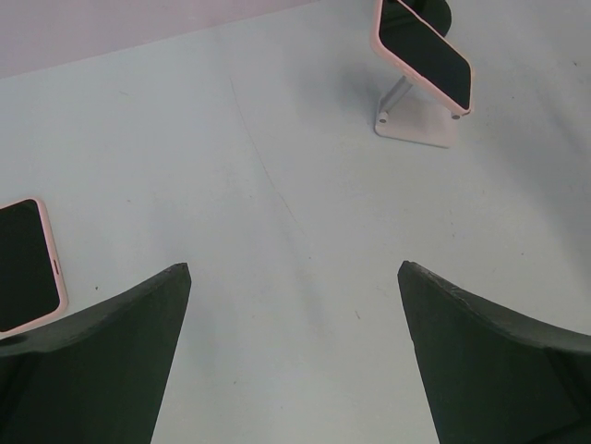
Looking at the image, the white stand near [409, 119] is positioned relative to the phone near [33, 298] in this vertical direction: up.
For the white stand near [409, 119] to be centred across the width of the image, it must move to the left.
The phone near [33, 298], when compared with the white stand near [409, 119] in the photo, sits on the left.
